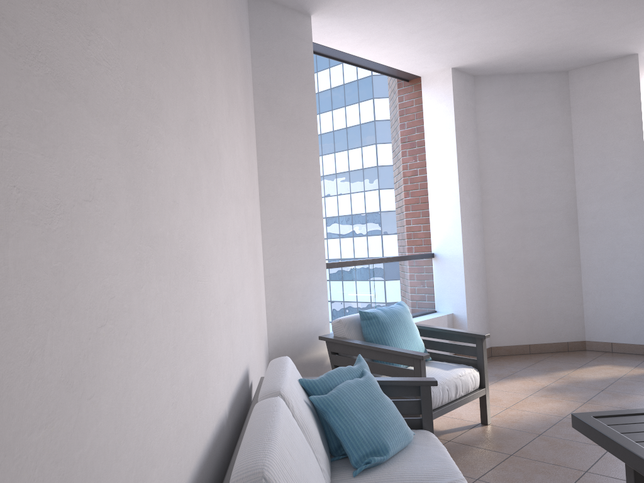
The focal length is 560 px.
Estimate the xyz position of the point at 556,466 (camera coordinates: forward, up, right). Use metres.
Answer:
(2.95, -1.19, 1.24)

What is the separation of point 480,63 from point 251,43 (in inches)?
105

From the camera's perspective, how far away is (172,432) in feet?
3.65

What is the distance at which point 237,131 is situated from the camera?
2.57 metres

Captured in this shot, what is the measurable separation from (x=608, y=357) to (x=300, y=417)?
14.8 ft

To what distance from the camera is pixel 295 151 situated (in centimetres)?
384

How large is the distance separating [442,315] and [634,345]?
191 centimetres

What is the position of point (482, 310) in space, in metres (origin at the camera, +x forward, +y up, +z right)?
(5.65, -0.70, 1.63)

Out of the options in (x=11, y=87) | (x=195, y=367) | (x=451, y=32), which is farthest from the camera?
(x=451, y=32)

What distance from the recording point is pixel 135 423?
2.93ft

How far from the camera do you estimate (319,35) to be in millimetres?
4400

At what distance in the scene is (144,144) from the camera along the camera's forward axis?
1038 millimetres

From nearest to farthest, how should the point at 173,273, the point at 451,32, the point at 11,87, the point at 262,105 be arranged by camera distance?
the point at 11,87 → the point at 173,273 → the point at 262,105 → the point at 451,32

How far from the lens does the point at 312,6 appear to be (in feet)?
12.7

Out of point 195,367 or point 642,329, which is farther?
point 642,329

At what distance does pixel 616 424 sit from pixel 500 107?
420 cm

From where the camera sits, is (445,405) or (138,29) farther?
(445,405)

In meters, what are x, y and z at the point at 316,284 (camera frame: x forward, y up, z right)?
(3.92, -0.30, -0.04)

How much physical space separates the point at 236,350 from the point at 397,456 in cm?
74

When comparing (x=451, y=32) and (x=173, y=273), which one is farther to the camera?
(x=451, y=32)

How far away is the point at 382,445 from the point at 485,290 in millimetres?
3928

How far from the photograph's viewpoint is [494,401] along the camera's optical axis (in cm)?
418

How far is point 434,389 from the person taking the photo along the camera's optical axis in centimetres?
326
